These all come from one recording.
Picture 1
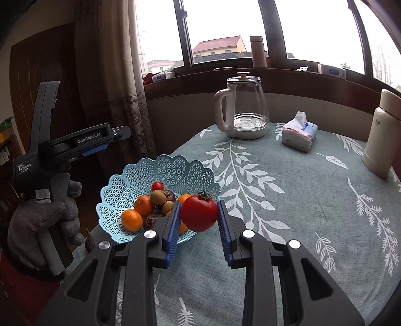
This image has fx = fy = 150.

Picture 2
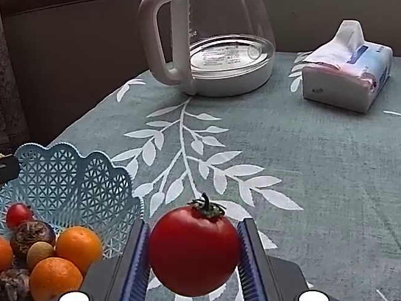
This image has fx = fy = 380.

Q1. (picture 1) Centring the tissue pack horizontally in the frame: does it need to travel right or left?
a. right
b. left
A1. b

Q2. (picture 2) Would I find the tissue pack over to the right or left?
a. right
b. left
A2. a

